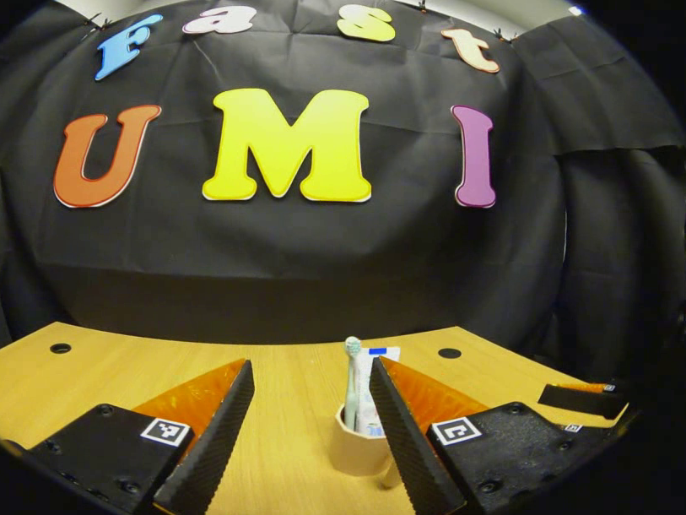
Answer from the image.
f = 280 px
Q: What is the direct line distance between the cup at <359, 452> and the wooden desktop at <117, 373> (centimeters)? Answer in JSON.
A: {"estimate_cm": 39.9}
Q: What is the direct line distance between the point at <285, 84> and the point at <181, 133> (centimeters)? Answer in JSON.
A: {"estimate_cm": 25.3}
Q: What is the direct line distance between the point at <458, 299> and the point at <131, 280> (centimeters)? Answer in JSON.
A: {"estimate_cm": 73.4}
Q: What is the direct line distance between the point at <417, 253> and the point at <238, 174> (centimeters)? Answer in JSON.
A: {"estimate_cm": 41.3}
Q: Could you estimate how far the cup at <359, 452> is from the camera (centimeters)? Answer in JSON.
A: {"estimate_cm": 18.4}
